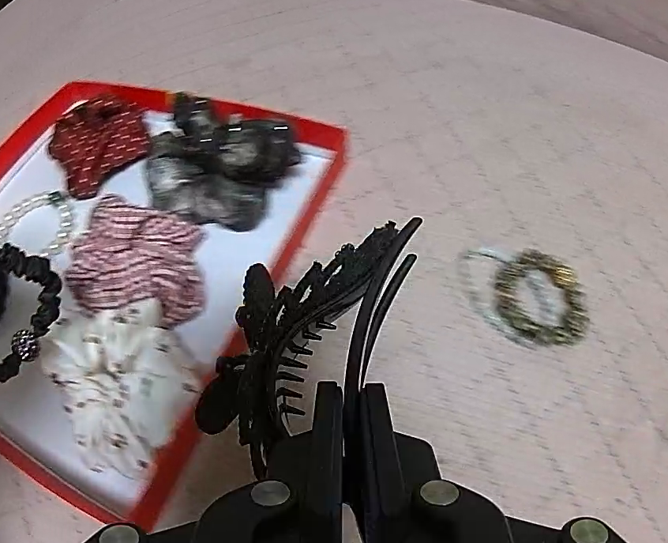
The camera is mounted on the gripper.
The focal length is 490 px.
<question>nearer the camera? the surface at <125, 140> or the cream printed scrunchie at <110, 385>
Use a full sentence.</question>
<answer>Weighing the surface at <125, 140> against the cream printed scrunchie at <110, 385> for camera distance, the nearer is the cream printed scrunchie at <110, 385>.</answer>
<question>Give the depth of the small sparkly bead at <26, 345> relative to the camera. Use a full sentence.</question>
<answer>Measured from the camera, the small sparkly bead at <26, 345> is 22.0 cm away.</answer>
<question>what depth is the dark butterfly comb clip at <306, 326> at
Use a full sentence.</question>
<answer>Looking through the camera, the dark butterfly comb clip at <306, 326> is about 13.8 cm away.</answer>
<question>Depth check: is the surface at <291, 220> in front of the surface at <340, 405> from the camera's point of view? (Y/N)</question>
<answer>N</answer>
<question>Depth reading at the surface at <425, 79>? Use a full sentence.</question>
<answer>In camera coordinates, the surface at <425, 79> has a depth of 38.2 cm.</answer>
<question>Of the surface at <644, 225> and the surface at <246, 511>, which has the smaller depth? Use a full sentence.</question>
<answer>Of the surface at <246, 511> and the surface at <644, 225>, the one nearer the lens is the surface at <246, 511>.</answer>
